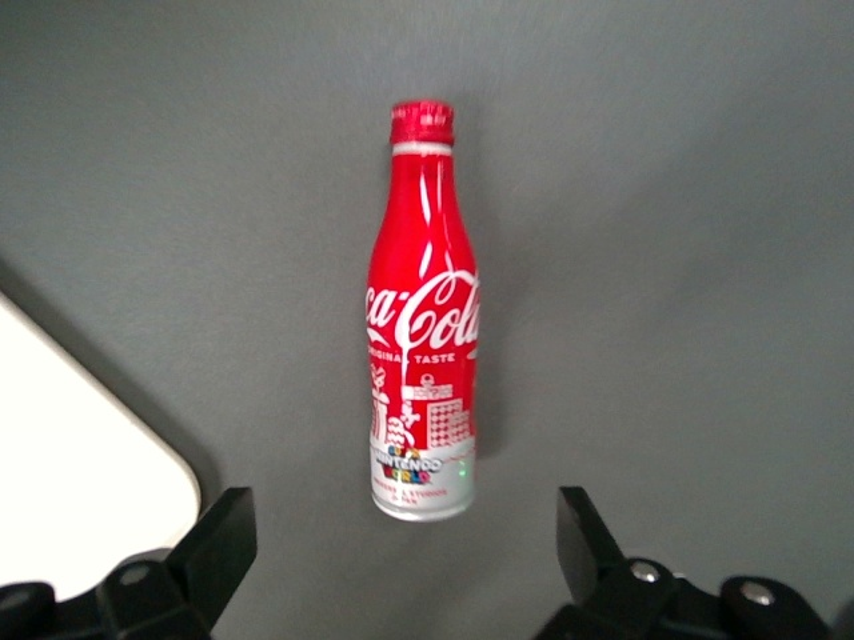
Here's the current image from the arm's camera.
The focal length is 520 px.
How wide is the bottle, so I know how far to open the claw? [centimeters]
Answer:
4.9
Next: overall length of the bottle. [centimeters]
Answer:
17.9
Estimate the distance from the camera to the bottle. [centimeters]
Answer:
21.3
